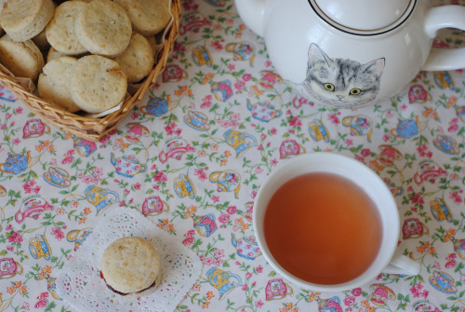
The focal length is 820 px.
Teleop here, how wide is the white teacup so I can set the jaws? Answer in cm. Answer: 9.5
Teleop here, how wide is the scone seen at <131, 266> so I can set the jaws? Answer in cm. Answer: 4.4
